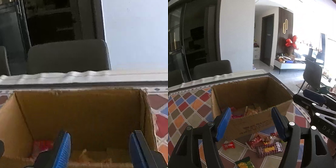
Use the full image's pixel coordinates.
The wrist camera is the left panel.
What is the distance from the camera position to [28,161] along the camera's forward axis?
190 millimetres

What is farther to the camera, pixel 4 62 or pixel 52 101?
pixel 4 62

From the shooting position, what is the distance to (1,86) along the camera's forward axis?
0.746m

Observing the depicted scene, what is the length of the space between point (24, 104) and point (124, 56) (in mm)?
1232

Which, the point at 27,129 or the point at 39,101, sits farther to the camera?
the point at 27,129

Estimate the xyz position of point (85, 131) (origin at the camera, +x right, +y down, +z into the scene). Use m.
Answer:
(0.002, 0.089, 0.345)

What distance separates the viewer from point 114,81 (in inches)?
25.30

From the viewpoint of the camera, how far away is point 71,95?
0.311 meters

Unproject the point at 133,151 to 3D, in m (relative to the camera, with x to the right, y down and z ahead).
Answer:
(0.029, 0.040, 0.103)

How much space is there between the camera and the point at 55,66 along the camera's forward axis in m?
0.796

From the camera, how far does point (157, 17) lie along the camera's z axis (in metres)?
1.265

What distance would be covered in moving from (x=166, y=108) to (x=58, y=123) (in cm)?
29.4

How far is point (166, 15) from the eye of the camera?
124.5 cm

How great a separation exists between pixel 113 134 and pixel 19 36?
5.398 ft

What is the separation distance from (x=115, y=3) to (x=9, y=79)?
931mm

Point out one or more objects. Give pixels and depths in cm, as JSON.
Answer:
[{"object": "open cardboard box", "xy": [85, 116], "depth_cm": 32.7}]

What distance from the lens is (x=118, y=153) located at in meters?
0.345

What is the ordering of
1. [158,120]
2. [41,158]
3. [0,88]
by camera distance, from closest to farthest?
[41,158] → [158,120] → [0,88]
